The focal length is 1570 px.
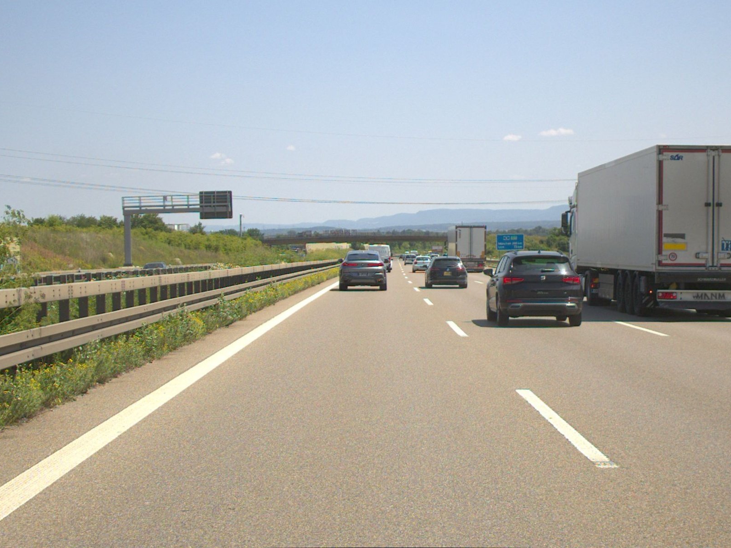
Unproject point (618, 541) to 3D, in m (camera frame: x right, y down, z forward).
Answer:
(1.35, 1.42, 8.32)

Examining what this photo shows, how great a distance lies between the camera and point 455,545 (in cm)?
837

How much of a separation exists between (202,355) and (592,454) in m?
12.1

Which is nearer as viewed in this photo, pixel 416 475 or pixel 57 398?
pixel 416 475

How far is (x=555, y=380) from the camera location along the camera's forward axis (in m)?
18.9

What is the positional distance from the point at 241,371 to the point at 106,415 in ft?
18.3

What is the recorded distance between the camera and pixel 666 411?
15.2 m

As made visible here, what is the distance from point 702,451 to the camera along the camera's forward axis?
12.2m

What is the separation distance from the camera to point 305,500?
9834mm

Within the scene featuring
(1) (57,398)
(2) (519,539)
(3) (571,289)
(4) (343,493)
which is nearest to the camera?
(2) (519,539)

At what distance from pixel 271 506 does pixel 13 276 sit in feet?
25.3

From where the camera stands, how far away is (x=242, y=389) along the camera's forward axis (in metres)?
17.6

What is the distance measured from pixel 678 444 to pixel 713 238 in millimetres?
22359

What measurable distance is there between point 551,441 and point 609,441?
1.57ft

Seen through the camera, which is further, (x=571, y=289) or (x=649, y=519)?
(x=571, y=289)

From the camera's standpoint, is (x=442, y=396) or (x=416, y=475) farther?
(x=442, y=396)

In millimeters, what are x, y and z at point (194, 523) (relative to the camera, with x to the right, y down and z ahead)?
(-964, 1403, 8871)

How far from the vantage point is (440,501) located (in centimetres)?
972

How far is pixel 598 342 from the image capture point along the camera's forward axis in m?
26.6

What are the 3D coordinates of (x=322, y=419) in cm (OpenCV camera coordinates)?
(-40, 134, 1452)

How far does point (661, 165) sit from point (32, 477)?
90.9 ft

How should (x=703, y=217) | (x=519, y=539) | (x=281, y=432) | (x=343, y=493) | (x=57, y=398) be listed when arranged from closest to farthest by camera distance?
(x=519, y=539) → (x=343, y=493) → (x=281, y=432) → (x=57, y=398) → (x=703, y=217)

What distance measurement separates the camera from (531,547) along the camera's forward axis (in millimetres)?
8103
